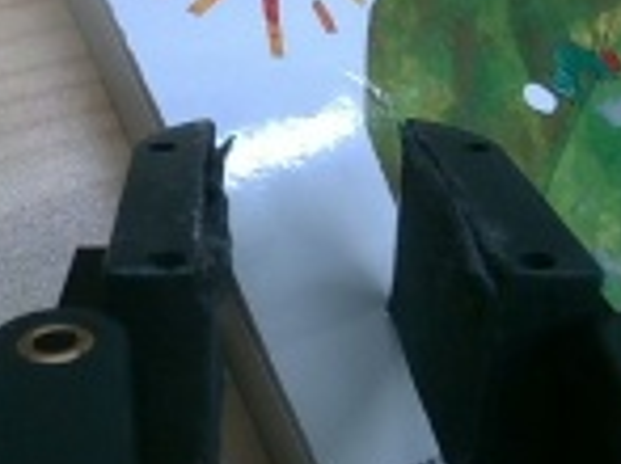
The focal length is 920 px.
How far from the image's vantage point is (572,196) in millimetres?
123

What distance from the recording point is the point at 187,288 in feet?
0.238

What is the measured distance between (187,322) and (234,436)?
0.029 m

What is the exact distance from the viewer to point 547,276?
74 millimetres

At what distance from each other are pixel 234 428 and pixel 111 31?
0.175 ft

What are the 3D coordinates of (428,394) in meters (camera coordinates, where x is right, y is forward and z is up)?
(0.011, 0.091, -0.015)

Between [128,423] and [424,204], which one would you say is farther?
[424,204]

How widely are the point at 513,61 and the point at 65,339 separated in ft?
0.291

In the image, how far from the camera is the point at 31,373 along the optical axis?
64mm

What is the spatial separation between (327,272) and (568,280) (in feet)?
0.107

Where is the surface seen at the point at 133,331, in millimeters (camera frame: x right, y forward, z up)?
(-14, 73, -8)

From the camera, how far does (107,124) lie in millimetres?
124

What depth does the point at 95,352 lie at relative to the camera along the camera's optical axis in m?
0.066

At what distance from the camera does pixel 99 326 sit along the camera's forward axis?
68mm

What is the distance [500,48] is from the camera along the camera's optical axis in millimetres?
136

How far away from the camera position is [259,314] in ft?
0.316

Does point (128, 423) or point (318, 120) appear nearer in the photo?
point (128, 423)

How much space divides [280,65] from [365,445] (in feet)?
0.163

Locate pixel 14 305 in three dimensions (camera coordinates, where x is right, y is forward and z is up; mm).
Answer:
(-37, 113, -9)

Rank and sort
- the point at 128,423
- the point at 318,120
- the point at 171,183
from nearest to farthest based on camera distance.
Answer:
1. the point at 128,423
2. the point at 171,183
3. the point at 318,120

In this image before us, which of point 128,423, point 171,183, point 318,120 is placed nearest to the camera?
point 128,423

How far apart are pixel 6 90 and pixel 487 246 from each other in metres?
0.078
